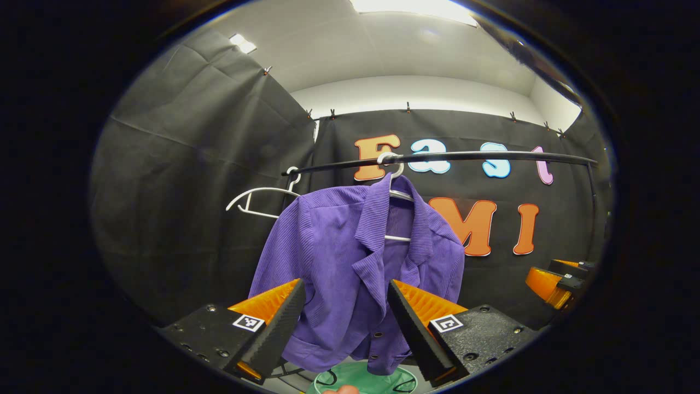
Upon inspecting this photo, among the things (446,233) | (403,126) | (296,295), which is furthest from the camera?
(403,126)

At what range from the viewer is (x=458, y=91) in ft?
4.394

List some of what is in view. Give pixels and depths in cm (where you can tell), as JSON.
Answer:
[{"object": "black rail", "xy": [439, 156], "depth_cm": 30.6}, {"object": "green hamper", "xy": [363, 380]}, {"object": "purple jacket", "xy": [355, 273], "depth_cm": 29.6}, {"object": "white hanger", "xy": [402, 196]}, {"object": "empty hanger", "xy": [263, 200]}]

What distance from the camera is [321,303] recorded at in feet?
0.877

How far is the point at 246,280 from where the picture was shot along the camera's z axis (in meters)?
0.636

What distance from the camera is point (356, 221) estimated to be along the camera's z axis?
329mm

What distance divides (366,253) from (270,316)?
24.5cm

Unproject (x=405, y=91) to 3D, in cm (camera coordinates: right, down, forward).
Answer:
(68.3, -149.8, 164.4)

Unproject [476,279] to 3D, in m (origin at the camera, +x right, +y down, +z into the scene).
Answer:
(0.666, 0.470, 0.644)

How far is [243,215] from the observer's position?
2.192ft

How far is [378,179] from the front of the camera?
3.010 feet

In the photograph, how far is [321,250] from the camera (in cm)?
28.3

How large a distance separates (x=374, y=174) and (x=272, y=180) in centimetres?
54.8

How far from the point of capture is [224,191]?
571 millimetres

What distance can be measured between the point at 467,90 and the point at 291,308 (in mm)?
2418

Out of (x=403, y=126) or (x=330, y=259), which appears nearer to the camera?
(x=330, y=259)

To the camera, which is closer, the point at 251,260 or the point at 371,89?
the point at 251,260

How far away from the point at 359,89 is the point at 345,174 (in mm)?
1703
